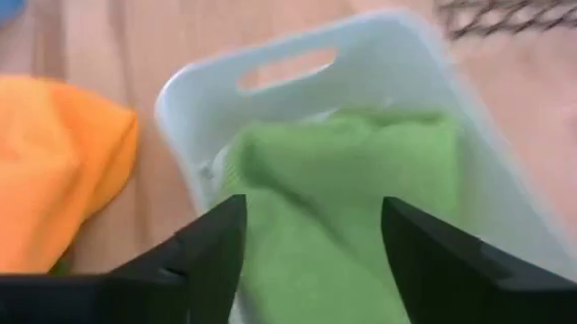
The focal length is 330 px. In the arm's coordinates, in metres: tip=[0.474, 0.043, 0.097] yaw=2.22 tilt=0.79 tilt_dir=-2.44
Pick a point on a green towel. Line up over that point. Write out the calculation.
Green towel: at (315, 171)
Where the gripper would land: (314, 236)
Error right in the picture ≈ 0.002 m
Error up in the picture ≈ 0.027 m
Picture right, in the arm's axes = (cos(yaw), sin(yaw)) = (cos(2.22), sin(2.22)) = (-0.605, 0.797)
Picture up, in the arm's axes = (-sin(yaw), cos(yaw)) = (-0.797, -0.605)
Move = error right × picture right + error up × picture up = 0.002 × (-0.605, 0.797) + 0.027 × (-0.797, -0.605) = (-0.023, -0.015) m
Target = tip + move = (0.474, 0.043) + (-0.023, -0.015) = (0.451, 0.028) m
Distance to move = √((-0.023)² + (-0.015)²) = 0.027 m
Lined up before the move (within 0.02 m)? 0.027 ≥ 0.02, so no
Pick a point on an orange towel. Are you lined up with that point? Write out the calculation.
Orange towel: at (46, 138)
Where the gripper would land: (314, 236)
Error right in the picture ≈ -0.134 m
Error up in the picture ≈ 0.045 m
Picture right, in the arm's axes = (cos(yaw), sin(yaw)) = (cos(2.22), sin(2.22)) = (-0.605, 0.797)
Picture up, in the arm's axes = (-sin(yaw), cos(yaw)) = (-0.797, -0.605)
Move = error right × picture right + error up × picture up = -0.134 × (-0.605, 0.797) + 0.045 × (-0.797, -0.605) = (0.045, -0.134) m
Target = tip + move = (0.474, 0.043) + (0.045, -0.134) = (0.519, -0.091) m
Distance to move = √(0.045² + (-0.134)²) = 0.141 m
Lined up (within 0.02 m)? 0.141 ≥ 0.02, so no
